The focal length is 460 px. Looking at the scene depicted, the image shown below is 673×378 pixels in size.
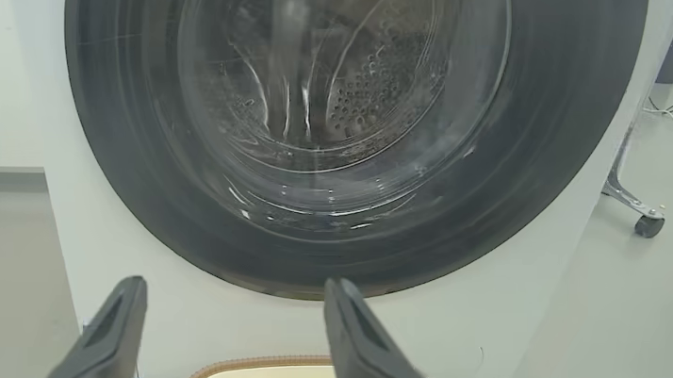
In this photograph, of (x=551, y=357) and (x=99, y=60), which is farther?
(x=551, y=357)

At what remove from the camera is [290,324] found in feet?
1.85

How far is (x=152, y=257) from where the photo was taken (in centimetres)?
49.0

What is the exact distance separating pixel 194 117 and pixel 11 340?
0.53 meters

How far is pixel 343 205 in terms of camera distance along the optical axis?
1.689 ft

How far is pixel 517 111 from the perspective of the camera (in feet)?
1.52

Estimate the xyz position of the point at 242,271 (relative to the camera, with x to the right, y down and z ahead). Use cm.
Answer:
(-9.8, 8.7, 47.7)

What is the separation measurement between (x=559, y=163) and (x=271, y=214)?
26.7 cm

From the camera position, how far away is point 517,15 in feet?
1.43

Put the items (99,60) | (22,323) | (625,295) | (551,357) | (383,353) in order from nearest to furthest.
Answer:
1. (383,353)
2. (99,60)
3. (22,323)
4. (551,357)
5. (625,295)

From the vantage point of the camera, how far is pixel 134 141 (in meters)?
0.41

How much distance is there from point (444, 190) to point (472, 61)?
4.81 inches

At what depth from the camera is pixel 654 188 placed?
1.50m

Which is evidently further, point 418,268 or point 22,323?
point 22,323

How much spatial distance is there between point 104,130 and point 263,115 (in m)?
0.16

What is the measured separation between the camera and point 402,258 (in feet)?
1.63

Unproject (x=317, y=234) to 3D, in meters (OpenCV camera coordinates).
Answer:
(-0.021, 0.048, 0.485)

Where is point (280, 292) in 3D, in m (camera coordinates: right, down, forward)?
(-0.060, 0.113, 0.498)

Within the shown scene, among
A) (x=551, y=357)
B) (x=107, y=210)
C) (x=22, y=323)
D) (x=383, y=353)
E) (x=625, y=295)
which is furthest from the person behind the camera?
(x=625, y=295)

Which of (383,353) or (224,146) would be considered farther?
(224,146)

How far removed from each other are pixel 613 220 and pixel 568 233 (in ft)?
2.72

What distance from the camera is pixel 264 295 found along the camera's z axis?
0.54 metres

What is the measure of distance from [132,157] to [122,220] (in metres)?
0.09
